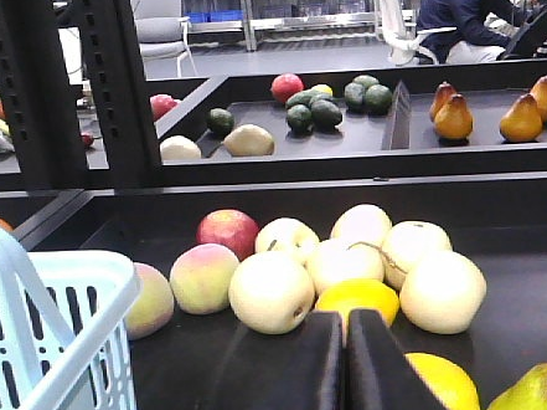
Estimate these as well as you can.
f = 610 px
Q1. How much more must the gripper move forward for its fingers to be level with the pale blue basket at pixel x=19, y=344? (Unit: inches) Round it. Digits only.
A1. 7

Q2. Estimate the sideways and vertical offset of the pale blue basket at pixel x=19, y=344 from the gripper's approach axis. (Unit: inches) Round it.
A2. 7 to the left and 5 down

